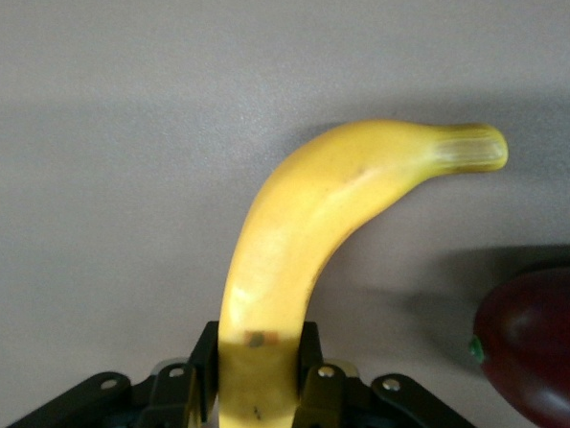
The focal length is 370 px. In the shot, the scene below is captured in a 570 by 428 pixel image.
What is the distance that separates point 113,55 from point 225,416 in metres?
0.168

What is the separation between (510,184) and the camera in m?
0.148

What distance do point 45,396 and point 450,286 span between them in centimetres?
25.4

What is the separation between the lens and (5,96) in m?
0.198

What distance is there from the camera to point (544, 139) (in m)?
0.142

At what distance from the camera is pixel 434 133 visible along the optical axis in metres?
0.132

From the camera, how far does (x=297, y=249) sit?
0.127m

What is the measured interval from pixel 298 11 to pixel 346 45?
0.025 metres

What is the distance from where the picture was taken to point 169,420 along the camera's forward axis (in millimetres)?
88

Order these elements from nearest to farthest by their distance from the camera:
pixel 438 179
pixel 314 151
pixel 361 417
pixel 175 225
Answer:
pixel 361 417, pixel 314 151, pixel 438 179, pixel 175 225

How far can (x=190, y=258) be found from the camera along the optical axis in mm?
190

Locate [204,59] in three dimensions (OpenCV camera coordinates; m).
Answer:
(-0.036, -0.070, 0.168)

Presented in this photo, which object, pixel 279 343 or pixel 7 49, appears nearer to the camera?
pixel 279 343

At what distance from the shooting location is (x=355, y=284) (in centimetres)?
17.2

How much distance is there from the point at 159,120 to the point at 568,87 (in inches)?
6.73

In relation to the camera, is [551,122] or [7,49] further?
[7,49]

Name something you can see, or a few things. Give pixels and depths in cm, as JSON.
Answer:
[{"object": "dark red fruit", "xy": [535, 356], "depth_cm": 11.6}, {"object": "banana", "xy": [300, 221], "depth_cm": 12.6}]

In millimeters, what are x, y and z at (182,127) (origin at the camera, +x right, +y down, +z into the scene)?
(-49, -41, 177)
